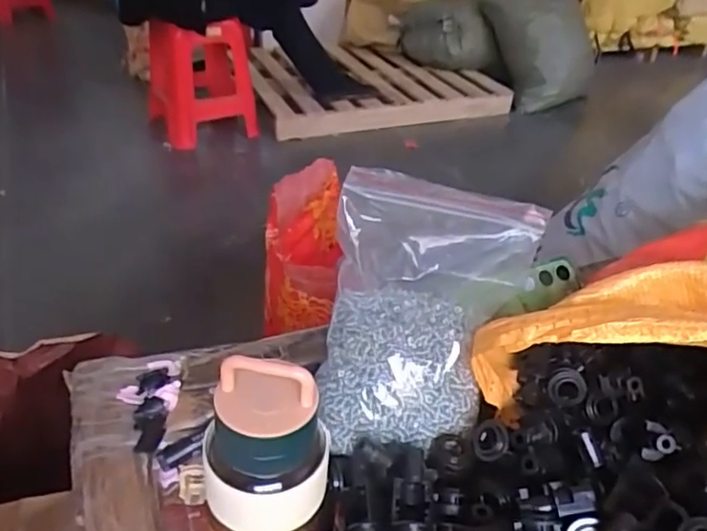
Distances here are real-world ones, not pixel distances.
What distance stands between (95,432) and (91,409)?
0.024 m

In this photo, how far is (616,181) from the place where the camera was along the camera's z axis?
106.6cm

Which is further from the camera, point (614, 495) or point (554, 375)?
point (554, 375)

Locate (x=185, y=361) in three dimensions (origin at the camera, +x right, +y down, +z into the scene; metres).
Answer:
(-0.136, 0.078, 0.489)

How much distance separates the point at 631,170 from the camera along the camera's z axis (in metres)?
1.035

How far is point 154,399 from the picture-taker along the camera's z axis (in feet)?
1.477

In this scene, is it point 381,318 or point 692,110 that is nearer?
point 381,318

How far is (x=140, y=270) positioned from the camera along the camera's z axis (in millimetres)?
1937

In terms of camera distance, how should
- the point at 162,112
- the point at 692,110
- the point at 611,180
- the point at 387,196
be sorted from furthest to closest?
the point at 162,112 > the point at 611,180 > the point at 692,110 > the point at 387,196

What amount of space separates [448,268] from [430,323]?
56 mm

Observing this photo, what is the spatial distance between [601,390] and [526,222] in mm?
136

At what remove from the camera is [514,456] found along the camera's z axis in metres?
0.382

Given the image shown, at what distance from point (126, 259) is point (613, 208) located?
1494 millimetres

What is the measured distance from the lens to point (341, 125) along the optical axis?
9.190ft

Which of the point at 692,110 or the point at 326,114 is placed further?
the point at 326,114

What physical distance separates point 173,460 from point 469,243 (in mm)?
267

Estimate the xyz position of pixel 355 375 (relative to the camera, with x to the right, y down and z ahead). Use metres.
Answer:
(0.002, 0.075, 0.413)

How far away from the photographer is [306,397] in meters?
0.345

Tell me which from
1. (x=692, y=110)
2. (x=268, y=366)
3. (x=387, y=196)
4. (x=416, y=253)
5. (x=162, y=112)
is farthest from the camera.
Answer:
(x=162, y=112)

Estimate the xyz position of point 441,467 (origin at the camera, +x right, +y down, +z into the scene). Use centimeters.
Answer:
(5.8, 13.3, 39.8)

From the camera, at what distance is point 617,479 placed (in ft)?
1.189

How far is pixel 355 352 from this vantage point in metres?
0.417

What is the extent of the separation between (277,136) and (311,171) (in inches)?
74.66
